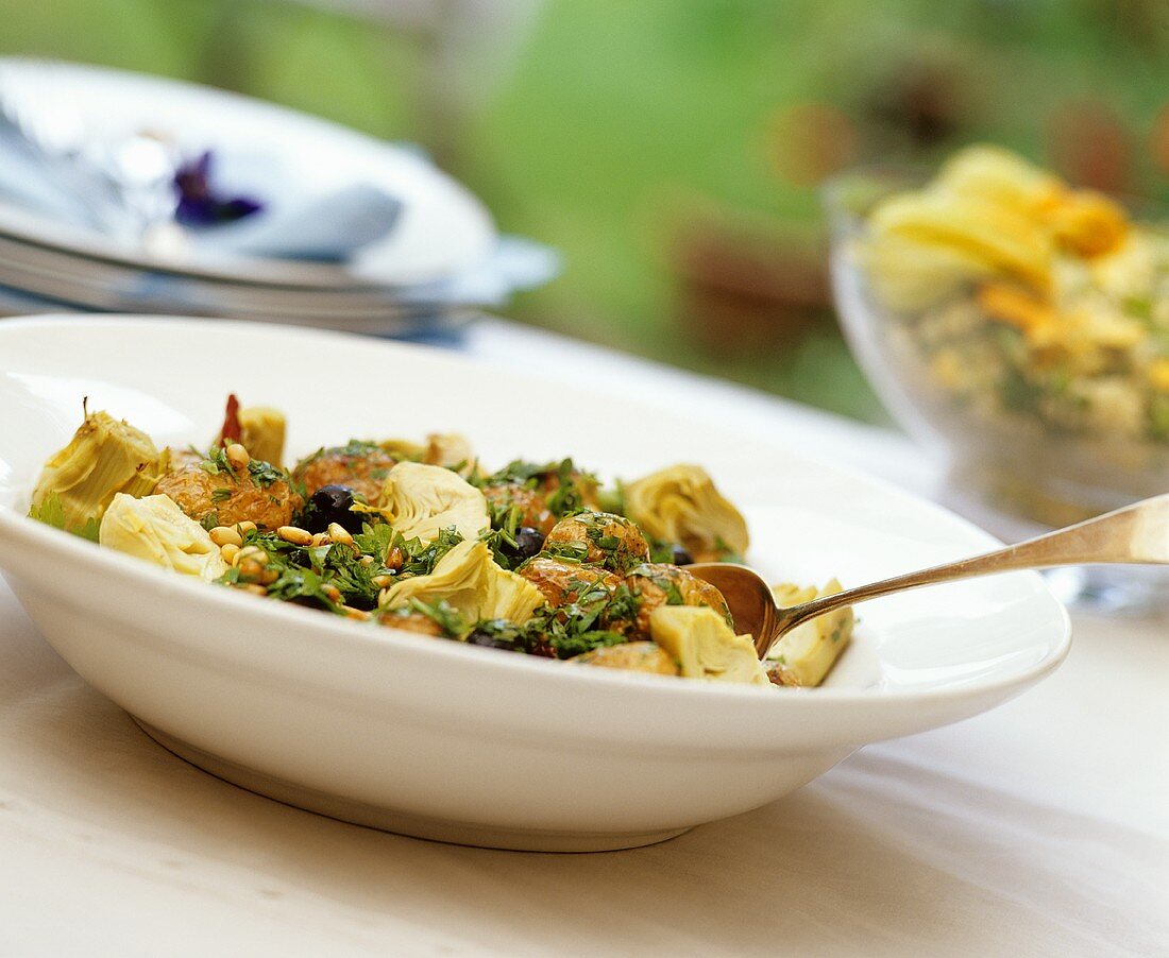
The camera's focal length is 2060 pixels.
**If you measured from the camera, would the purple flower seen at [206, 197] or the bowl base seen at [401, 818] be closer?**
The bowl base

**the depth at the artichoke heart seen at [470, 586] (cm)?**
55.0cm

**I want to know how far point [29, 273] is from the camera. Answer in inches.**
30.8in

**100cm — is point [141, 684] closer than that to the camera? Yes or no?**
Yes

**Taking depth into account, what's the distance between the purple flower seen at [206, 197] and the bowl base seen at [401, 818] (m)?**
0.481m

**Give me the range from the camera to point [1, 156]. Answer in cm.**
85.9cm

